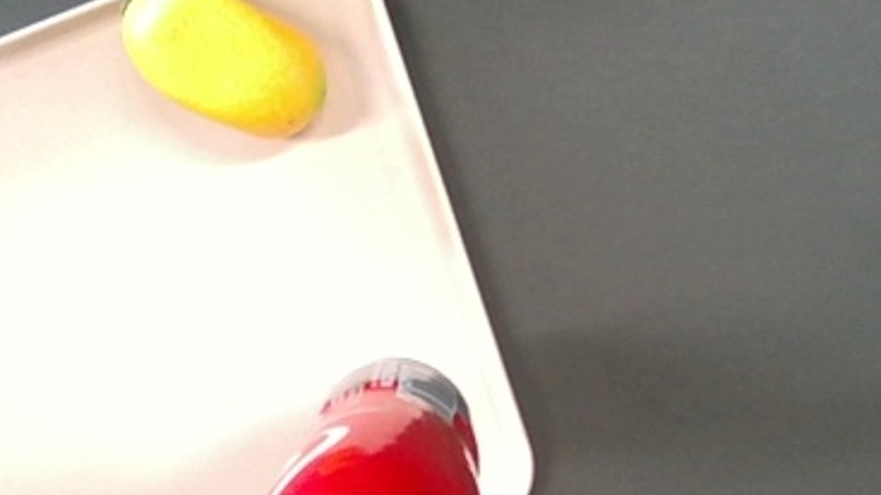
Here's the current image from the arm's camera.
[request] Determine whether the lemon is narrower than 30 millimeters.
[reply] nope
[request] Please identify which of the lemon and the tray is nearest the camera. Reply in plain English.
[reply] The closer one is the lemon.
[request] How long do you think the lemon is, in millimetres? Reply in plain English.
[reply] 82 millimeters or so.
